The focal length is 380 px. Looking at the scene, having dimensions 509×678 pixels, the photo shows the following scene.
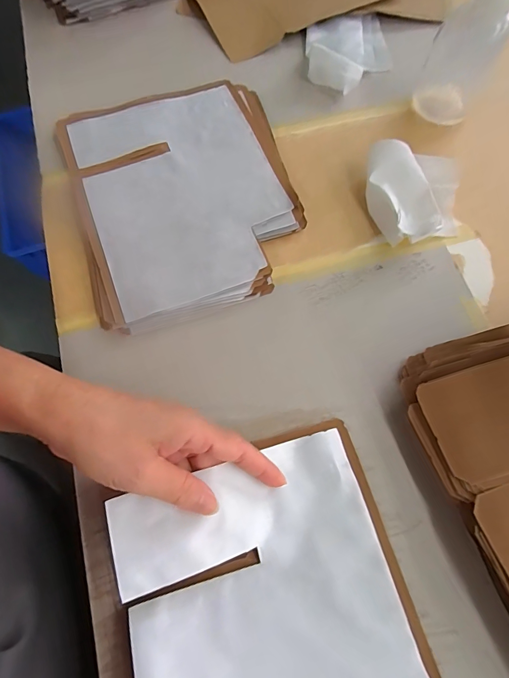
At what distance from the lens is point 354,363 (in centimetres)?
32.7

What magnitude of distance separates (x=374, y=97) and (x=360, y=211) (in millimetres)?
155

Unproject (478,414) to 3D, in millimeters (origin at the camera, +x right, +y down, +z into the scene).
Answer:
(163, 55, 275)

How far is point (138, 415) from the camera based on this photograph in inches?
8.90

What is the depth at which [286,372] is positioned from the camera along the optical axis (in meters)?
0.328

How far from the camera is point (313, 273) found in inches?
13.91

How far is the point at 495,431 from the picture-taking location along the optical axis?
10.63 inches

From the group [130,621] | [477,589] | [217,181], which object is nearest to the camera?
[130,621]

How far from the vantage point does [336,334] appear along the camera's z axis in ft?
1.110

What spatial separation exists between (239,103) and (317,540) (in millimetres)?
429

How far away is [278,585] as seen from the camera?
0.264 m

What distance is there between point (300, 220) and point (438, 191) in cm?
13.5

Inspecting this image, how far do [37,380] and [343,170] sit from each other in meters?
0.342

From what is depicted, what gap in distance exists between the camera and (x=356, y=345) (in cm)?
33.3

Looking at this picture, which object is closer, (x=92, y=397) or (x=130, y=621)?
(x=92, y=397)

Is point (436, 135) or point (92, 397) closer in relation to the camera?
point (92, 397)

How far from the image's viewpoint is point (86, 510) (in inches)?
11.04

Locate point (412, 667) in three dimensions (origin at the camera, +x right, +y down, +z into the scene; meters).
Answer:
(0.104, 0.216, 0.248)

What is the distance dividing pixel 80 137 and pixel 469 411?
0.443 metres

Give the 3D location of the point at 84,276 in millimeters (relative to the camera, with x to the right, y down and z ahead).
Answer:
(-154, -57, 343)

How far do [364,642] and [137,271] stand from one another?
1.074 ft

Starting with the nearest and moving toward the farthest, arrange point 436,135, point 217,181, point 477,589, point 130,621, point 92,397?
point 92,397 < point 130,621 < point 477,589 < point 217,181 < point 436,135
